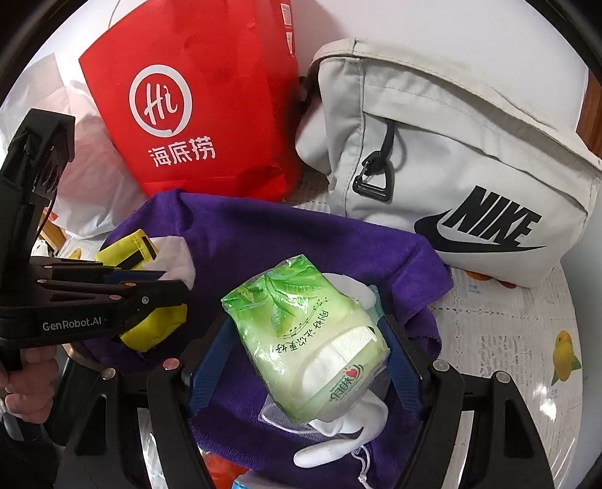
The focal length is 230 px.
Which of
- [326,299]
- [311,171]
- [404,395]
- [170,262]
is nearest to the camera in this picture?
[404,395]

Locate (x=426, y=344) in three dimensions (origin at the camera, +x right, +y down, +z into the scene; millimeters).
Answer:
(85, 67, 132)

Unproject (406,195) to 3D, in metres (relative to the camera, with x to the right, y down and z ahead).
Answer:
(0.081, -0.038, 0.165)

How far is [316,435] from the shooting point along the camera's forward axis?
0.390 feet

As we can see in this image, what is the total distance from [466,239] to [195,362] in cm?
20.3

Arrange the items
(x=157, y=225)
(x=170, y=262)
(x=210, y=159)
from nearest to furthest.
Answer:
(x=170, y=262)
(x=210, y=159)
(x=157, y=225)

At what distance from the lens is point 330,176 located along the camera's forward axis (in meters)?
0.236

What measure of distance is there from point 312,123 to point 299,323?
18.4 cm

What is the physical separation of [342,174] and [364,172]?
2.3 cm

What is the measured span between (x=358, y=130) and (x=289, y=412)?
0.631 feet

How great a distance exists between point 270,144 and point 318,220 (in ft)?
0.284

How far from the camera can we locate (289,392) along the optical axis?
0.081m

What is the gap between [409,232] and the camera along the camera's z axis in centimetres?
19.0

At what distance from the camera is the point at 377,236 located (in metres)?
0.196

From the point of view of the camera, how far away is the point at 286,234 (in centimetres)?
23.1

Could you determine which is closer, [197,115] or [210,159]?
[197,115]

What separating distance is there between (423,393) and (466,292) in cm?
17.6

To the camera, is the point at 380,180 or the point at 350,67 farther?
the point at 380,180

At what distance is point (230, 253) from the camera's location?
234mm

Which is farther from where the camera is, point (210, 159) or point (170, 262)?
point (210, 159)

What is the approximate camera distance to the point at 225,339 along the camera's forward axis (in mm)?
98

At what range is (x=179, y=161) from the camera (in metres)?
0.230

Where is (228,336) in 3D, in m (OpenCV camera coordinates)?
(-0.035, 0.043, 0.102)
